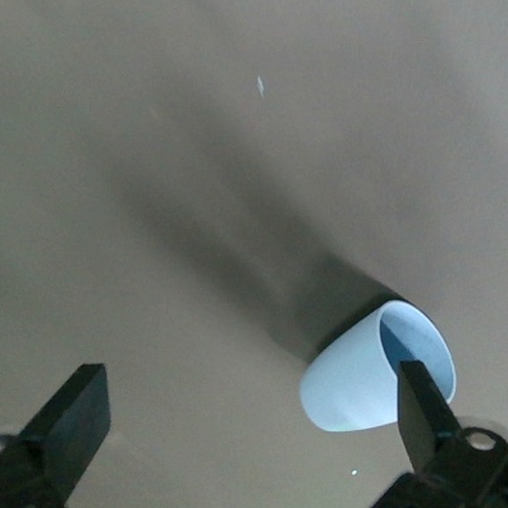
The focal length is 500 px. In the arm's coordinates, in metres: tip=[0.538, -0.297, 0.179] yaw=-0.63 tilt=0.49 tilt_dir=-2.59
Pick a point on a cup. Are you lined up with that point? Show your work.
Cup: pixel (358, 387)
Where the gripper would land: (323, 158)
Error right in the picture ≈ 0.034 m
Error up in the picture ≈ -0.135 m
Picture right, in the arm's axes = (cos(yaw), sin(yaw)) = (cos(-0.63), sin(-0.63)) = (0.808, -0.589)
Picture up, in the arm's axes = (-sin(yaw), cos(yaw)) = (0.589, 0.808)
Move = error right * picture right + error up * picture up = 0.034 * (0.808, -0.589) + (-0.135) * (0.589, 0.808) = (-0.052, -0.129) m
Goal = tip + move = (0.538, -0.297) + (-0.052, -0.129) = (0.486, -0.426) m
Distance to move = sqrt((-0.052)^2 + (-0.129)^2) = 0.139 m
Lined up (within 0.02 m)? 0.139 >= 0.02, so no
